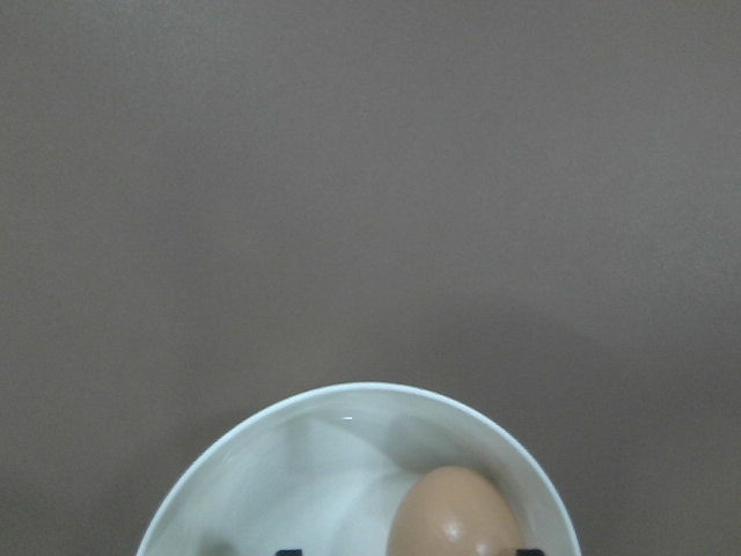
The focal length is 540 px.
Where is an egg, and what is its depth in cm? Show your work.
Location: (450, 516)
Edge pixels: (397, 511), (511, 511)
Size in the image = 511 - 397 = 114 px
Physical size ~ 3.4 cm
Depth = focal length * physical size / size in the image = 540 * 3.4 / 114 = 16.1 cm
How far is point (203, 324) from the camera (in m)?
0.184
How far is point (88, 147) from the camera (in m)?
0.183
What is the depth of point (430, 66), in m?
0.203
